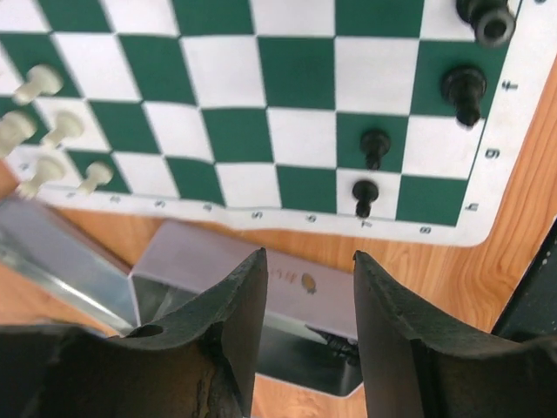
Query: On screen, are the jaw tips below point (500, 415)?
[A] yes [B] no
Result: B
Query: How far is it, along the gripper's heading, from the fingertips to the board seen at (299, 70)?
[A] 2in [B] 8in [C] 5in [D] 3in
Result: D
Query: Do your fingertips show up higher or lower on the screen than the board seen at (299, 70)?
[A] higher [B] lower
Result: B
